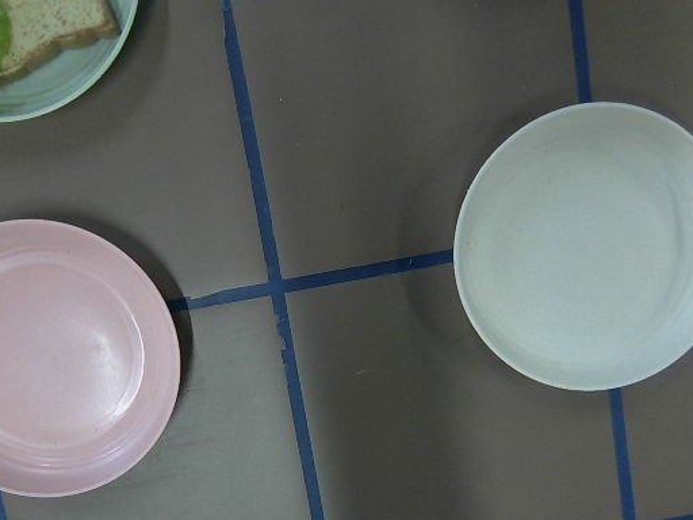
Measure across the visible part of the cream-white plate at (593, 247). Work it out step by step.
Real span ≈ 20.3 cm
Edge pixels: (592, 103), (592, 390)
Span in pixels = 390 - 103 = 287 px
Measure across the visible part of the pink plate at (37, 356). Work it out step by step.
Real span ≈ 20.3 cm
Edge pixels: (38, 220), (38, 496)
Span in pixels = 496 - 220 = 276 px
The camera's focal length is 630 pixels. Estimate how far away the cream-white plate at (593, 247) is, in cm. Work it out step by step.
Distance from the camera = focal length × real span / span in pixels = 630 × 20.3 / 287 = 44.6 cm
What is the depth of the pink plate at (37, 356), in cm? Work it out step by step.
Distance from the camera = focal length × real span / span in pixels = 630 × 20.3 / 276 = 46.3 cm
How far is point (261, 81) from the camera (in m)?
0.45
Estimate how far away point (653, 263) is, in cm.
46.5
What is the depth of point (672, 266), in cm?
46.4
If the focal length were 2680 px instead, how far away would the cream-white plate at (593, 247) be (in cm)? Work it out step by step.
Distance from the camera = focal length × real span / span in pixels = 2680 × 20.3 / 287 = 189.6 cm
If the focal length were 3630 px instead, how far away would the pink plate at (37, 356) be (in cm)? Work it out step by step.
Distance from the camera = focal length × real span / span in pixels = 3630 × 20.3 / 276 = 267.0 cm
